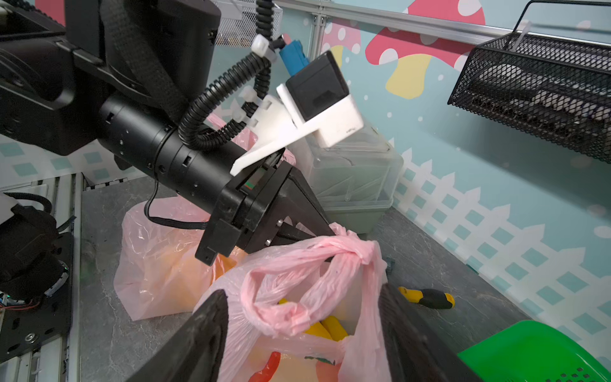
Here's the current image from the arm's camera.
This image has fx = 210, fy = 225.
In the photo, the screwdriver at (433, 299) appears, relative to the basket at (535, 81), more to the left.
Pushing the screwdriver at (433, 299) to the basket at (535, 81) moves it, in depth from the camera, closer
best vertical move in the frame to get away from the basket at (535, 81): down
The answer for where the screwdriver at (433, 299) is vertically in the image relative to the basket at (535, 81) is down.
